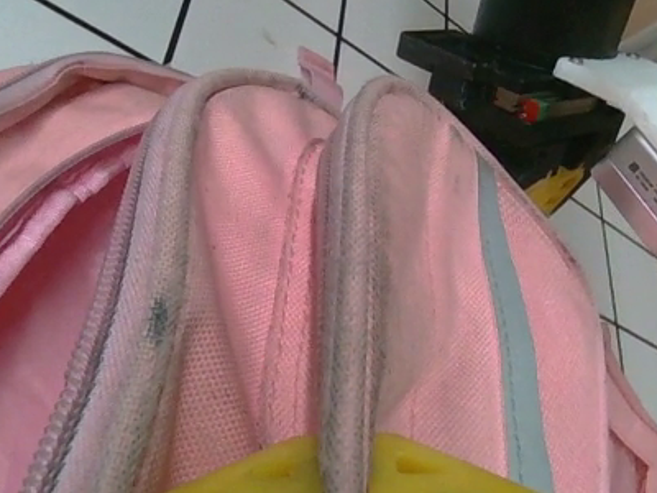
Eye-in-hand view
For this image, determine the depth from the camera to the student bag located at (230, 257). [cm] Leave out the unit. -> 11.5
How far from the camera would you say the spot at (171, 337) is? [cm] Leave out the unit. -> 9.8
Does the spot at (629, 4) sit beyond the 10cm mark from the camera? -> yes
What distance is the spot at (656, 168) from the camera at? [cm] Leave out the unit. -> 21.4
